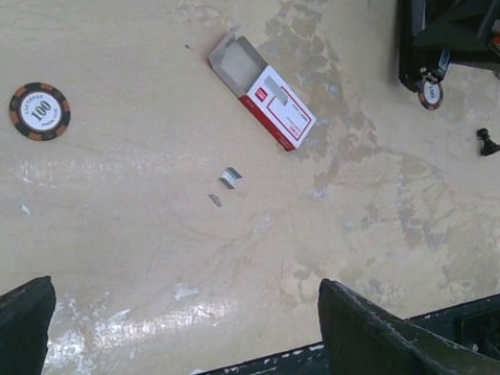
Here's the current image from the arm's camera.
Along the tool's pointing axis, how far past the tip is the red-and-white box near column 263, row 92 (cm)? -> 25 cm
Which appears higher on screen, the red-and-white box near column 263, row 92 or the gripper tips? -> the red-and-white box near column 263, row 92
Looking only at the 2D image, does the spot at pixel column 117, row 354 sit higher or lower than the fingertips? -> lower
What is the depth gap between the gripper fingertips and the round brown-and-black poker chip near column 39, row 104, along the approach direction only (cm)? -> 18 cm
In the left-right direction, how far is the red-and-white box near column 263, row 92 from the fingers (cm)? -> 5 cm to the right
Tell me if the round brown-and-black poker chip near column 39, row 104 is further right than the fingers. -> no
